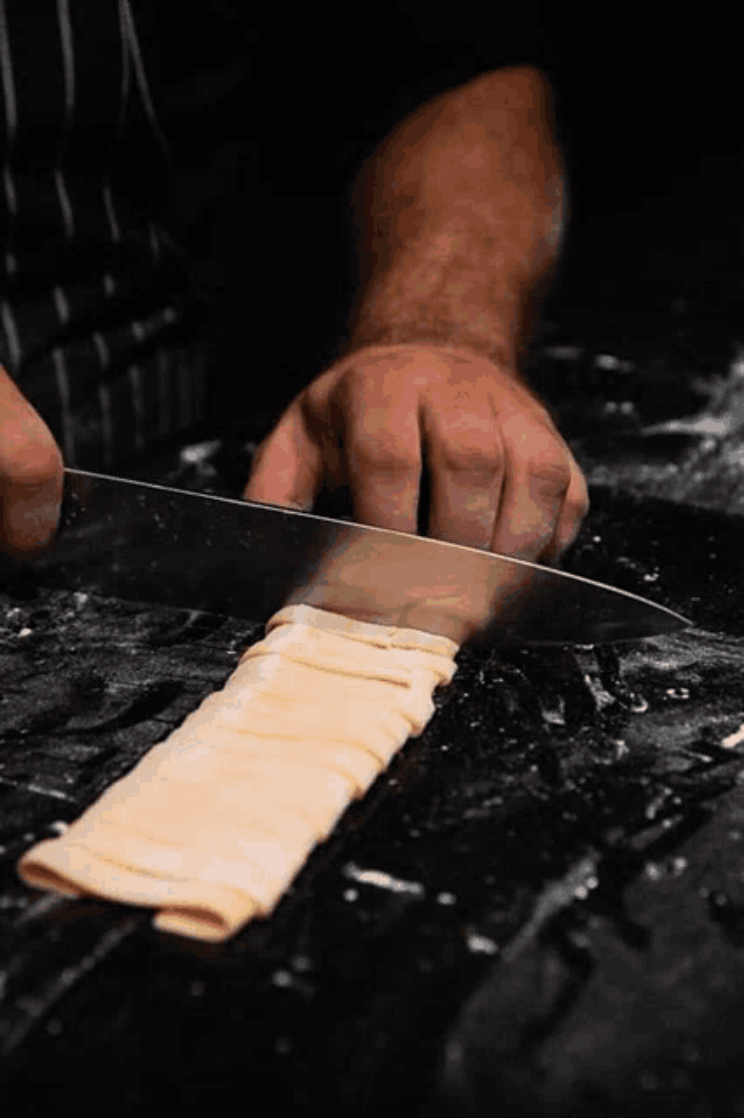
the pale yellow dough near x=252, y=774 distance from lens (inches): 21.8
